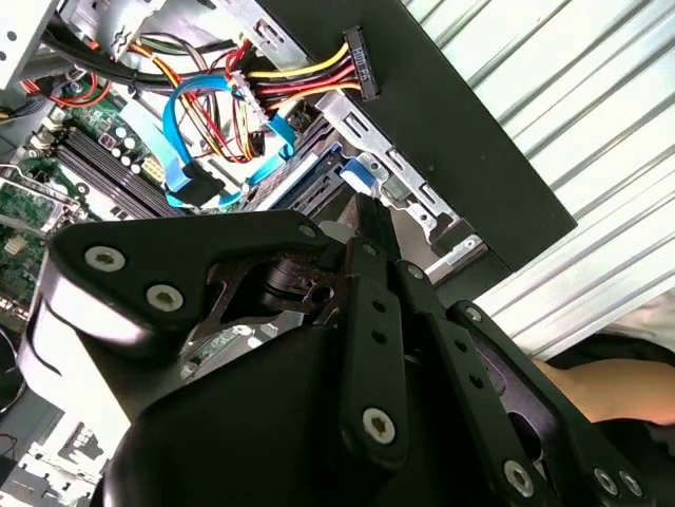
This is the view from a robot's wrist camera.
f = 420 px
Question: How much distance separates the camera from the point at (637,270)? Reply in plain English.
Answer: 40.1 centimetres.

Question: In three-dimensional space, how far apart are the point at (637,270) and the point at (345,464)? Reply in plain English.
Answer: roughly 44.9 centimetres

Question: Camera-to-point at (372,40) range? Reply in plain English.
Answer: The depth is 15.2 centimetres.

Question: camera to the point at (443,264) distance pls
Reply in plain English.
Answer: 20.6 centimetres.

